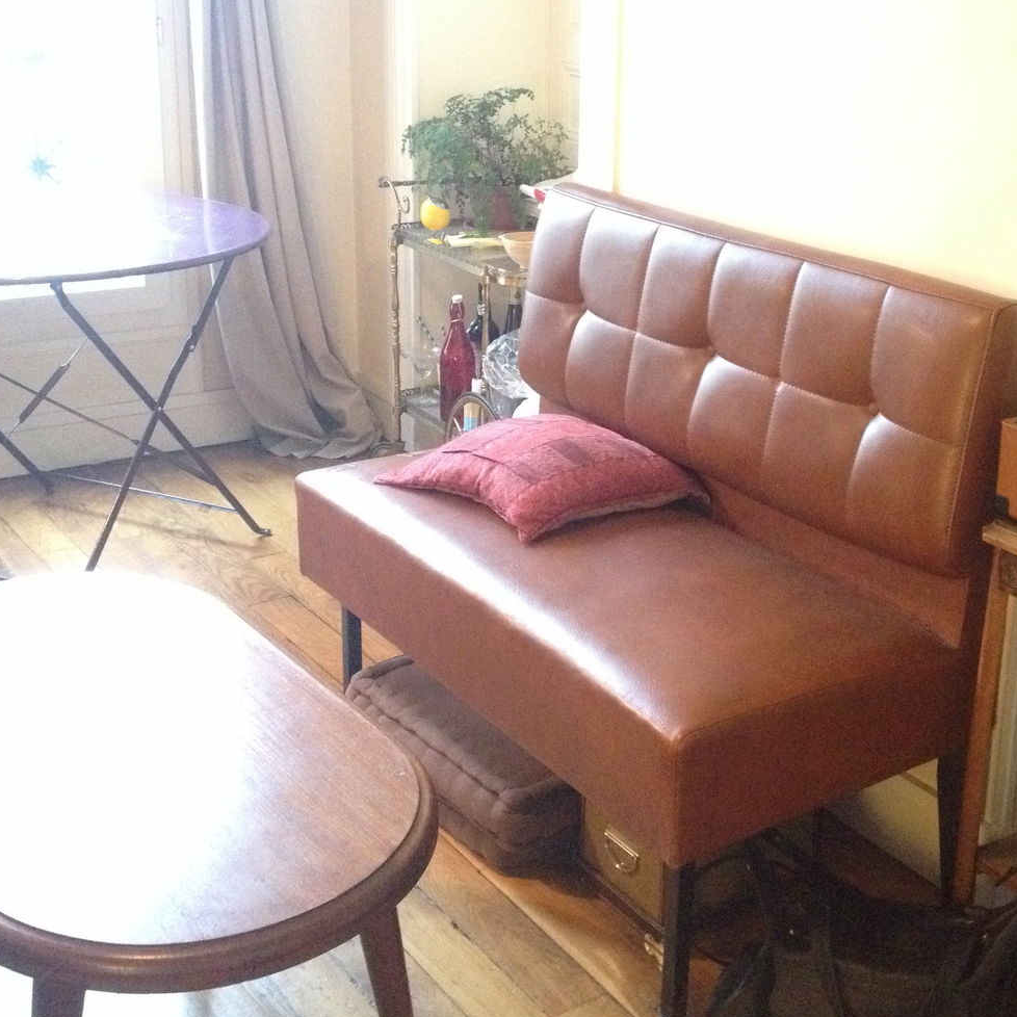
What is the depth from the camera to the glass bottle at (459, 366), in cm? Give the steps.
Edges: (451, 297), (451, 415)
Real size across the view: about 28.4 cm
Size in pixels = 415 - 297 = 118 px
Focal length: about 1680 px
Depth = focal length * real size / size in pixels = 1680 * 28.4 / 118 = 404.3 cm
